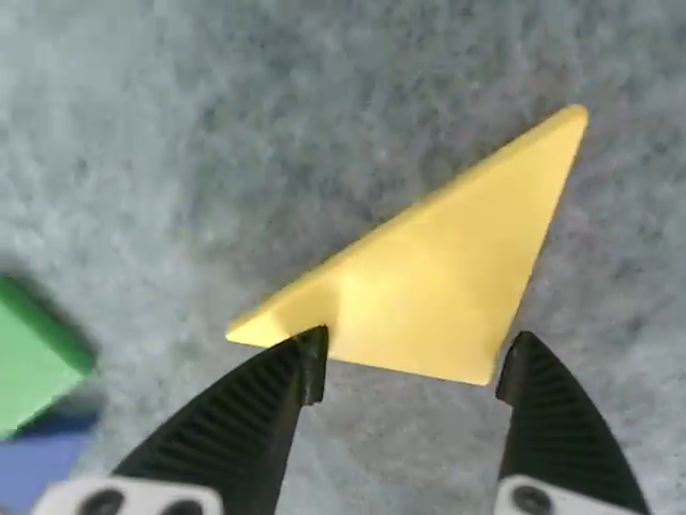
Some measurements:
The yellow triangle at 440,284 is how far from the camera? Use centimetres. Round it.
11 cm
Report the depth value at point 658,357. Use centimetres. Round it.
12 cm
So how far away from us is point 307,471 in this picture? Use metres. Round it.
0.14 m
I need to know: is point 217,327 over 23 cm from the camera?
no
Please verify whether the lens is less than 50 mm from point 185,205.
no
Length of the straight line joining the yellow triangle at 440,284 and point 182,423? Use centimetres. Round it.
6 cm
